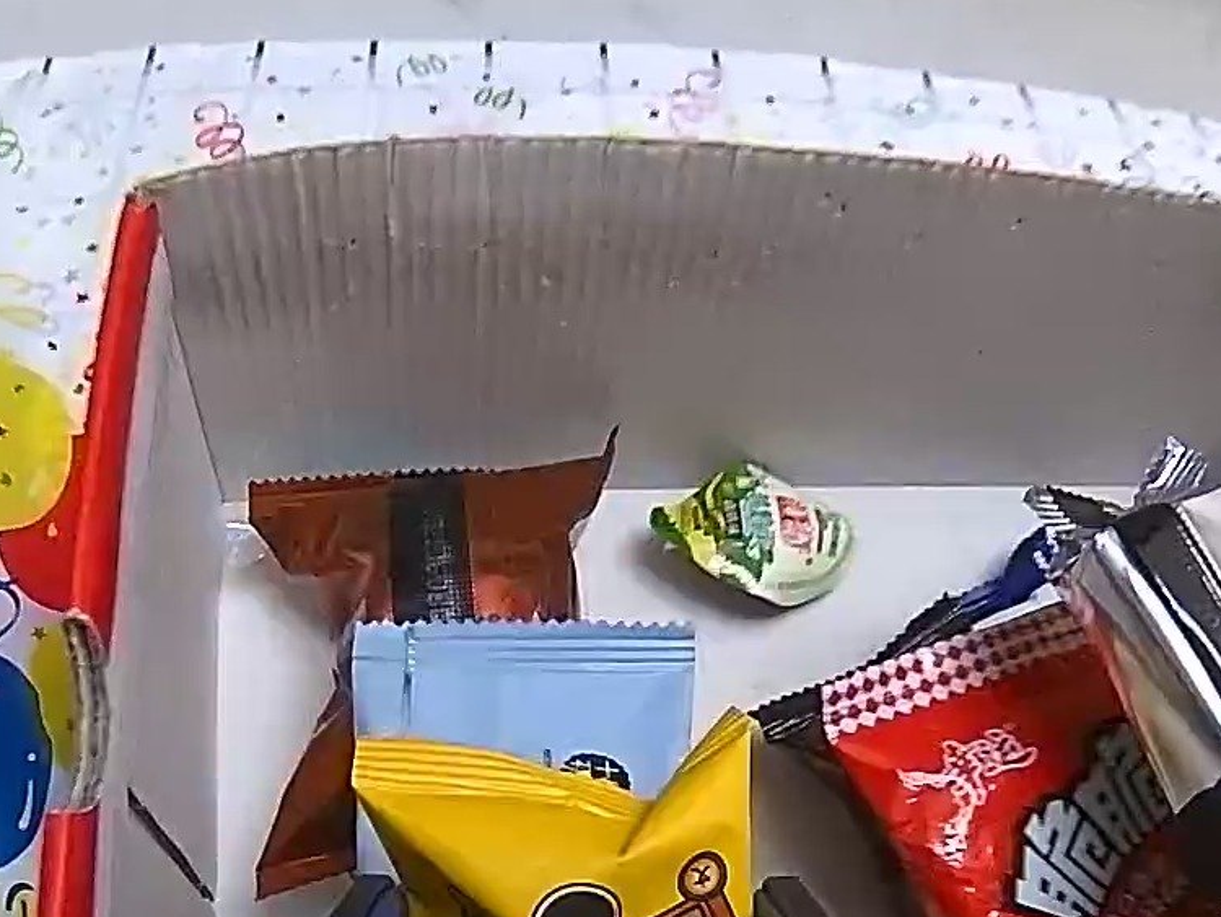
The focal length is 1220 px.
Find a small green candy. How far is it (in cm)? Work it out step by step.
Pixel: (754, 544)
Edge pixels: (687, 495), (835, 580)
Size in the image = √((835 − 687)² + (580 − 495)²) = 171 px
Actual size ≈ 4.1 cm
Depth = focal length × actual size ÷ size in the image = 1220 × 4.1 ÷ 171 = 29.3 cm
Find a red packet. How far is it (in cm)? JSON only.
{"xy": [1013, 813], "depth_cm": 21.5}
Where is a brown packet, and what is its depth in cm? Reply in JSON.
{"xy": [427, 544], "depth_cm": 23.0}
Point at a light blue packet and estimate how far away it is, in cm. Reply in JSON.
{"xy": [525, 694], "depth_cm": 20.9}
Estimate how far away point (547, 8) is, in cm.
38.9
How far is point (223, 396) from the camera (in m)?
0.252
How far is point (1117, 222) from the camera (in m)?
0.228
